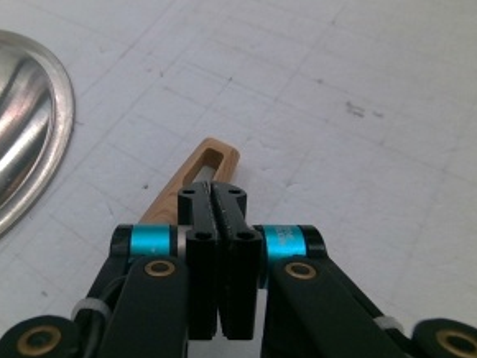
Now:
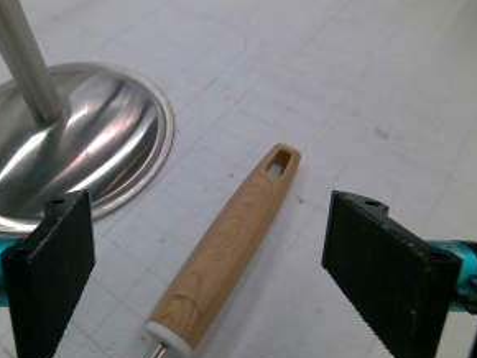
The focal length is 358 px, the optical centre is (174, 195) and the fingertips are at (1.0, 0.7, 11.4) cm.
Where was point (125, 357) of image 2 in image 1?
out of view
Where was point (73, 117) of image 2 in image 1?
out of view
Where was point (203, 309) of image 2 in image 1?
out of view
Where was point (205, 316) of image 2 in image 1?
out of view
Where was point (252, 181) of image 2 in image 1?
[168, 195]
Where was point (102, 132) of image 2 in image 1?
out of view
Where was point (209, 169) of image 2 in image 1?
[116, 179]
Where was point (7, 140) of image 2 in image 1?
out of view
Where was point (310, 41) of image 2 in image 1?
out of view
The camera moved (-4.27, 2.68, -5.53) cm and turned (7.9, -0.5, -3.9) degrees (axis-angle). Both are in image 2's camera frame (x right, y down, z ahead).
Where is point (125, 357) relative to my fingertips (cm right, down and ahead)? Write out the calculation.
Same point in image 1: out of view, so can't triangulate
Estimated depth ~ 14.7 cm
Right of the camera = (x - centre x) * depth / focal length = (125 - 174) * 14.7 / 358 = -2.0 cm
Down from the camera = (y - centre y) * depth / focal length = (357 - 195) * 14.7 / 358 = 6.7 cm
Offset = (right, down, depth) - fingertips = (-2.0, 6.7, 14.7) - (1.0, 0.7, 11.4) = (-3.0, 6.0, 3.3) cm
Between the fingers? no
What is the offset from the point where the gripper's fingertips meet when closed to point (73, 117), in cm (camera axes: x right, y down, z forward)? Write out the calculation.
Same point in image 1: out of view, so can't triangulate
Estimated depth ~ 21.7 cm
Right of the camera = (x - centre x) * depth / focal length = (73 - 174) * 21.7 / 358 = -6.1 cm
Down from the camera = (y - centre y) * depth / focal length = (117 - 195) * 21.7 / 358 = -4.7 cm
Offset = (right, down, depth) - fingertips = (-6.1, -4.7, 21.7) - (1.0, 0.7, 11.4) = (-7.1, -5.4, 10.3) cm
Between the fingers? no
